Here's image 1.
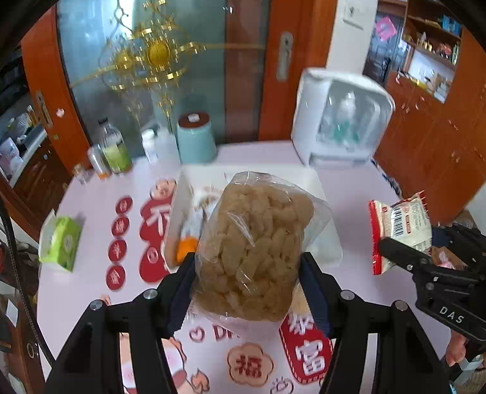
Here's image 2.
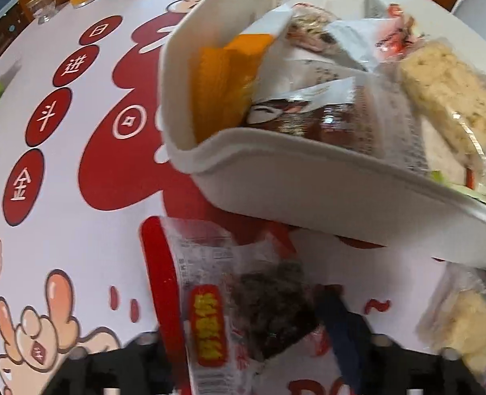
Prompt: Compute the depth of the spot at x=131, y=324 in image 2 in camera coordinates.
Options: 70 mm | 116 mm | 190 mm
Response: 116 mm

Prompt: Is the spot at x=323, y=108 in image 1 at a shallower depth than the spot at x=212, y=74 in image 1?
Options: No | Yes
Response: Yes

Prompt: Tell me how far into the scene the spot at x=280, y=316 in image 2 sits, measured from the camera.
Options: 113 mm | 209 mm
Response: 113 mm

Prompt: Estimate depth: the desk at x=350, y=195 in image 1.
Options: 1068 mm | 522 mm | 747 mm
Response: 522 mm

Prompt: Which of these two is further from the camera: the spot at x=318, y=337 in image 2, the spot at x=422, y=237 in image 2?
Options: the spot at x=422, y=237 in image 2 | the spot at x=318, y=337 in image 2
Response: the spot at x=318, y=337 in image 2

